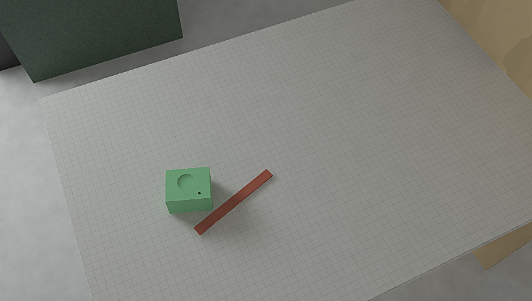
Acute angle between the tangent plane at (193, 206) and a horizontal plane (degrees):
90
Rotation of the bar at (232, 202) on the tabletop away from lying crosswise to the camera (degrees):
43
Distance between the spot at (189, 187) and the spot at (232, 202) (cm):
10.1
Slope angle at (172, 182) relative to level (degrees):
0
